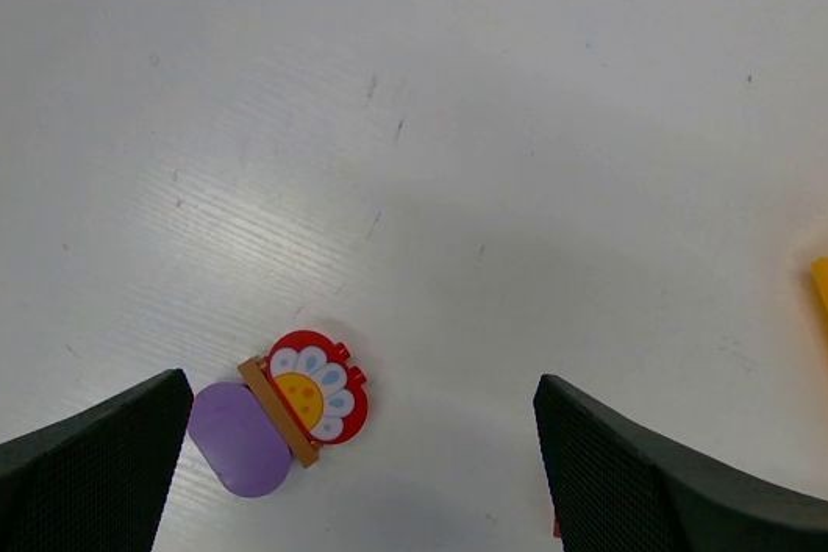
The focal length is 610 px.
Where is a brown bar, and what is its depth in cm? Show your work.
Pixel: (252, 372)
Edge pixels: (246, 360), (309, 464)
Size in the image = sqrt((309 - 246)^2 + (464 - 360)^2) = 122 px
Actual size: about 6.3 cm
Distance = focal length * actual size / size in the image = 610 * 6.3 / 122 = 31.5 cm
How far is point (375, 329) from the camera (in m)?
0.353
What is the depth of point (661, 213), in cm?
37.3
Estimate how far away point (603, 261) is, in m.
0.368
